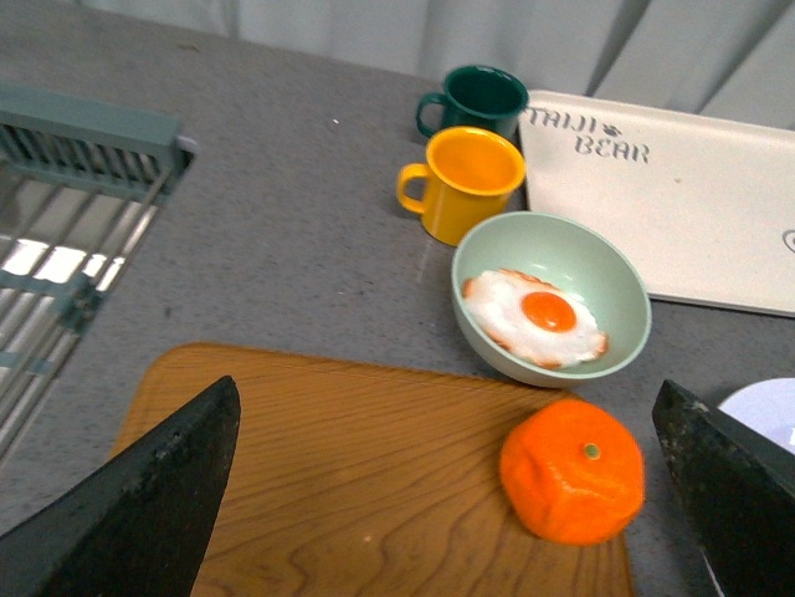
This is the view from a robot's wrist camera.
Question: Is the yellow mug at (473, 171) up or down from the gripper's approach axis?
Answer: down

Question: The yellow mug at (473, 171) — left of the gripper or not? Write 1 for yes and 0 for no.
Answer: 0

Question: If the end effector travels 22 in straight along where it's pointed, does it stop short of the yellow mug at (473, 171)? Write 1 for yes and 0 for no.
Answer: 0

